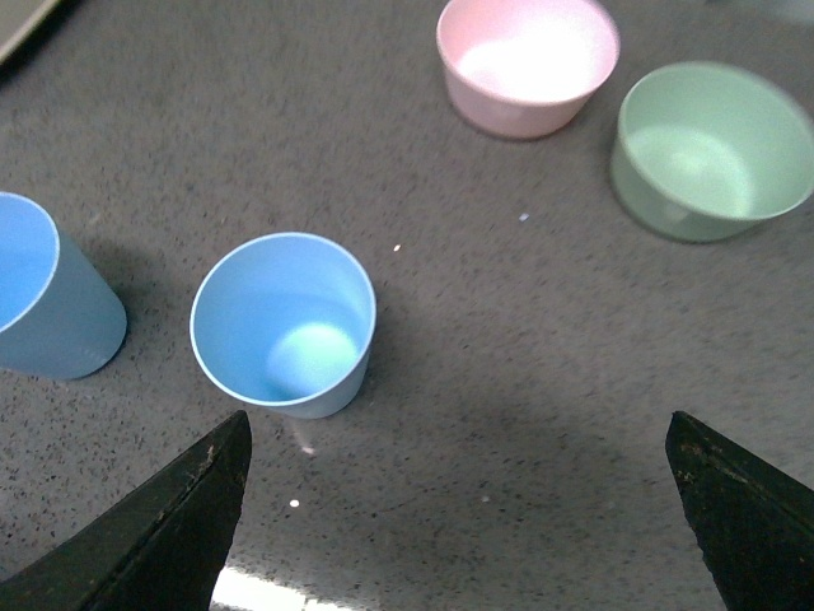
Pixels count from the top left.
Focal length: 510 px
The gripper's remaining advance to be level with the pink bowl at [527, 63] is 13.7 inches.
Taken left-right from the claw, the pink bowl is located 3.2 inches to the right.
Relative to the jaws, the side-to-side position of the blue cup at [284, 312] is 2.9 inches to the left.
The axial distance from the jaws to the blue cup at [284, 312] is 6.2 inches.
